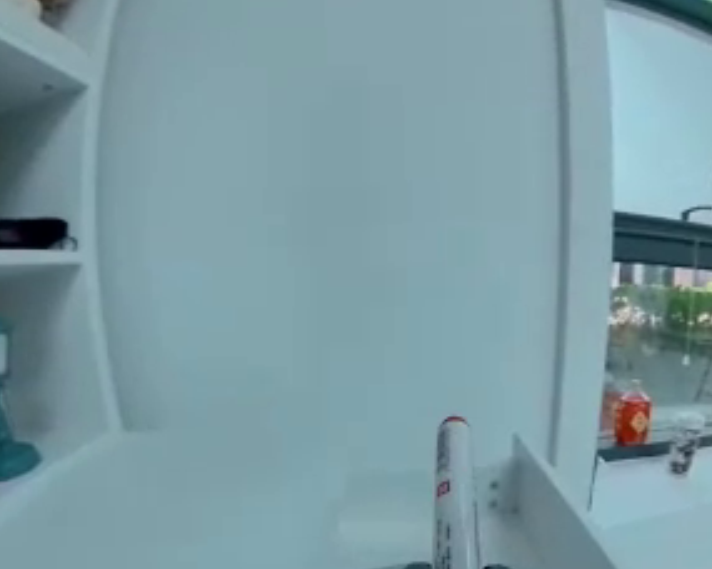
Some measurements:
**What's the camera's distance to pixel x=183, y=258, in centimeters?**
64.4cm

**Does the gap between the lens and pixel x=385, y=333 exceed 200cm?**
No

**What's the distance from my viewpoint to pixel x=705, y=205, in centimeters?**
84.5cm

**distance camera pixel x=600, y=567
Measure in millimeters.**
188mm

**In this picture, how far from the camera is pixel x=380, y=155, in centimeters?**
63.5cm

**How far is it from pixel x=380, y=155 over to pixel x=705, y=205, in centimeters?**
99.7cm

